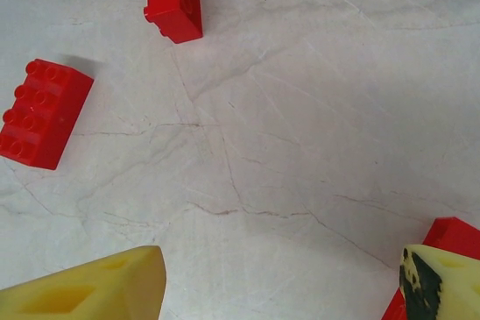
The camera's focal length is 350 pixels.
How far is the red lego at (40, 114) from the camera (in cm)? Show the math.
Physical size: about 6.2 cm
Opposite edges: (20, 162), (62, 66)
Size in pixels = sqrt((62 - 20)^2 + (162 - 66)^2) = 105 px
Distance = focal length * physical size / size in pixels = 350 * 6.2 / 105 = 20.7 cm
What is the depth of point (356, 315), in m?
0.160
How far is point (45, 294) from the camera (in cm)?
6.8
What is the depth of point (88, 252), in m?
0.198
